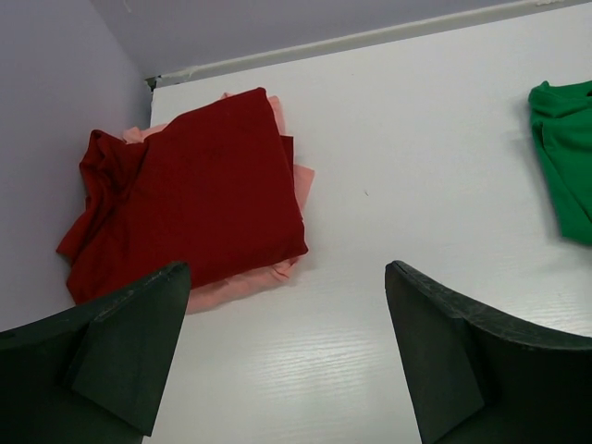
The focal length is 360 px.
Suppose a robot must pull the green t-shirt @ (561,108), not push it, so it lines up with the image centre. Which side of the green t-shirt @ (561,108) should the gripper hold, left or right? left
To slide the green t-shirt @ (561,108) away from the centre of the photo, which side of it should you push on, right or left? left
